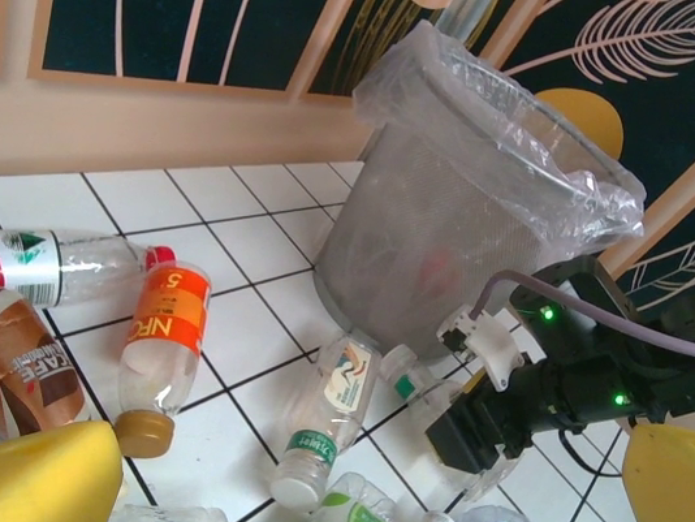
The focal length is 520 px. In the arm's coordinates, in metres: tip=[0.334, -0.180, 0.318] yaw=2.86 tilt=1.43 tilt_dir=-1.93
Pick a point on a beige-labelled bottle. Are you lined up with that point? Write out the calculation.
Beige-labelled bottle: pixel (333, 401)
Spot straight below the gripper: below the image
Gap right in the image ≈ 0.100 m
Gap up in the image ≈ 0.225 m
Image right, in the arm's axes = (cos(yaw), sin(yaw)) = (cos(2.86), sin(2.86)) = (-0.961, 0.278)
Image up, in the arm's axes = (-sin(yaw), cos(yaw)) = (-0.278, -0.961)
Move = gap right × image right + gap up × image up = 0.100 × (-0.961, 0.278) + 0.225 × (-0.278, -0.961) = (-0.159, -0.188) m
New position = tip + move = (0.334, -0.180) + (-0.159, -0.188) = (0.175, -0.368) m
Length of the move = √((-0.159)² + (-0.188)²) = 0.246 m
Lined up (within 0.02 m)? 0.246 ≥ 0.02, so no
